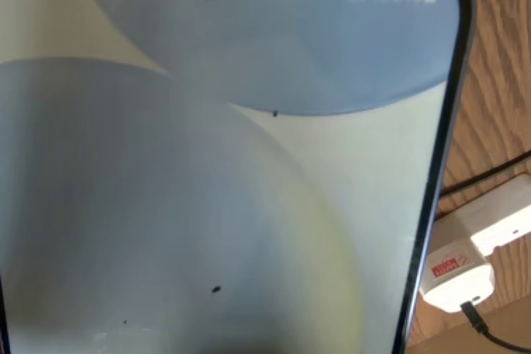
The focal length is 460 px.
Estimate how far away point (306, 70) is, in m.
0.067
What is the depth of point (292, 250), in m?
0.077
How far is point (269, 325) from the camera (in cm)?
8.2
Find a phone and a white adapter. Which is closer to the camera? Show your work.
Phone: at (212, 108), depth ≈ 7.0 cm
White adapter: at (512, 211), depth ≈ 32.1 cm
Depths: 7.0 < 32.1
Closer to the camera: phone
